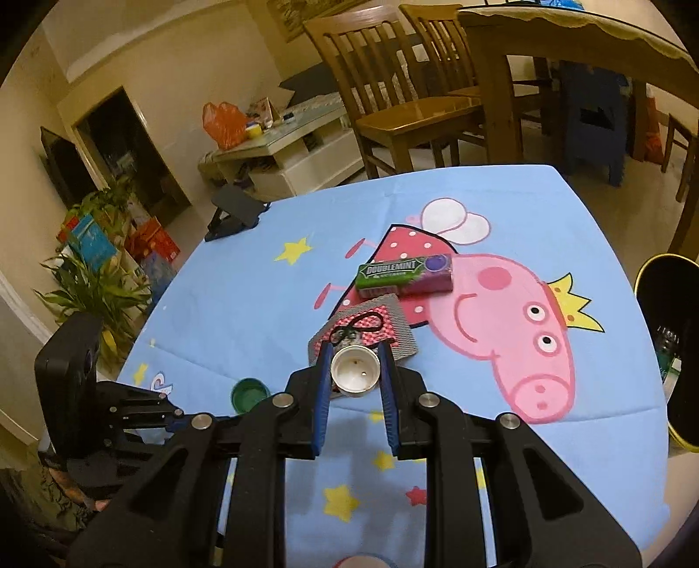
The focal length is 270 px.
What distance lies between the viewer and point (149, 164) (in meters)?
2.359

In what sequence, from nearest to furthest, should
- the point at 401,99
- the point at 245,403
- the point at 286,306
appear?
the point at 245,403 < the point at 286,306 < the point at 401,99

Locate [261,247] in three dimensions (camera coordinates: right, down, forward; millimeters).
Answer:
(-133, -49, 370)

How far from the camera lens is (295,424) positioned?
0.235ft

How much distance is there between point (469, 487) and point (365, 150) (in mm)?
1168

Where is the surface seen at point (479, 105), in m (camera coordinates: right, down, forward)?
(0.406, -0.567, 0.662)

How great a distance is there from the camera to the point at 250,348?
0.241m

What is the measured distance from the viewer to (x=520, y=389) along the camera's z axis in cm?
13.5

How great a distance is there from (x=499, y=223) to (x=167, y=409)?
14.19 inches

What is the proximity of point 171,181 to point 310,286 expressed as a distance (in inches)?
137.54

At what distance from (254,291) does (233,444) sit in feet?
0.840

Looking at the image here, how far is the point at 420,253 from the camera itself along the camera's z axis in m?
0.245

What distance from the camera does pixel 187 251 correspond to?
179.7cm

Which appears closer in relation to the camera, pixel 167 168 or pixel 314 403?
pixel 314 403

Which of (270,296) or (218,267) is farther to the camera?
(218,267)

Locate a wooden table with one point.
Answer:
(568, 34)

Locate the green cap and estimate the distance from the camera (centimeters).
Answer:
(248,393), 19.7 centimeters

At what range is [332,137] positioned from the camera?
4.556 feet

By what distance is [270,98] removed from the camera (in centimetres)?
272.5

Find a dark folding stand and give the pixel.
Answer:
(236, 209)
